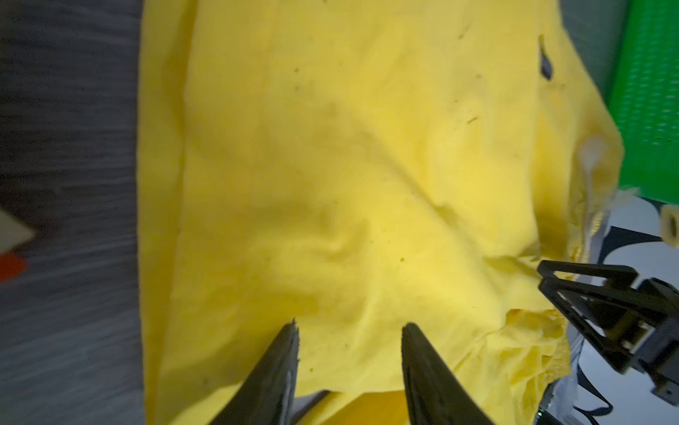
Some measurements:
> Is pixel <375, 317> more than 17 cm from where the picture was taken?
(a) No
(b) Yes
(a) No
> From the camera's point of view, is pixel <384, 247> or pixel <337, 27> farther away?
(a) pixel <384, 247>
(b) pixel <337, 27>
(a) pixel <384, 247>
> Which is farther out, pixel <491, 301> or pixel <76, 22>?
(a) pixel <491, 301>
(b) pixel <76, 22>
(a) pixel <491, 301>
